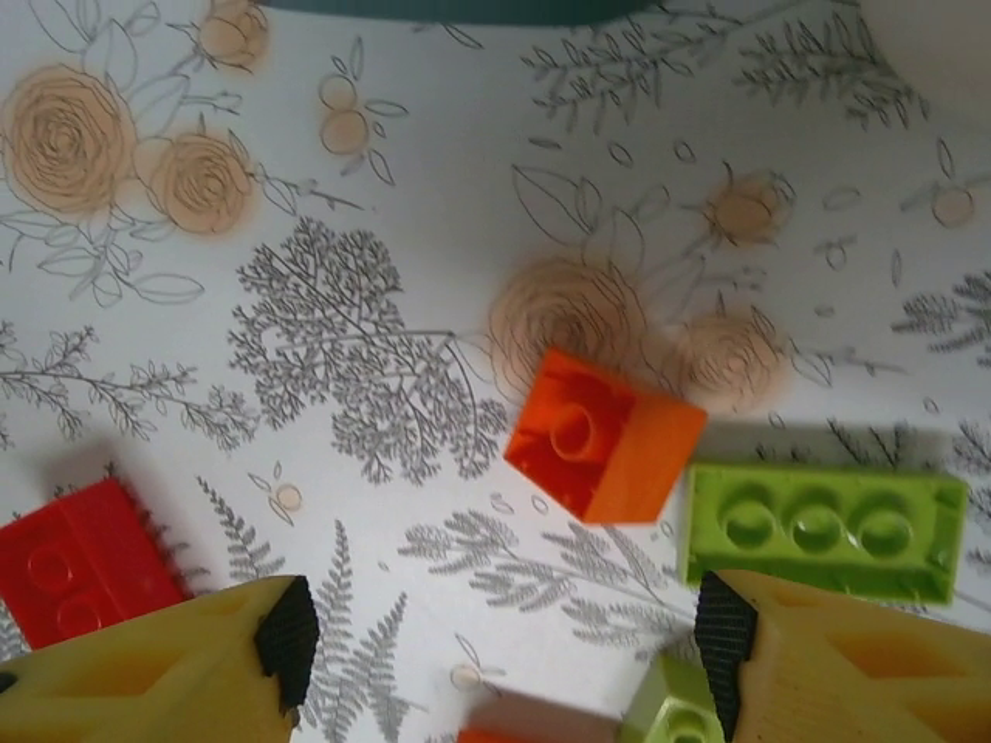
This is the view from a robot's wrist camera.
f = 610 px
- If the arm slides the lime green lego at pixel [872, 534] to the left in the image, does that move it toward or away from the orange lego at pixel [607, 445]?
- toward
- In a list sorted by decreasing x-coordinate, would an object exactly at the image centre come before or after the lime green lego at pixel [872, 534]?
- after
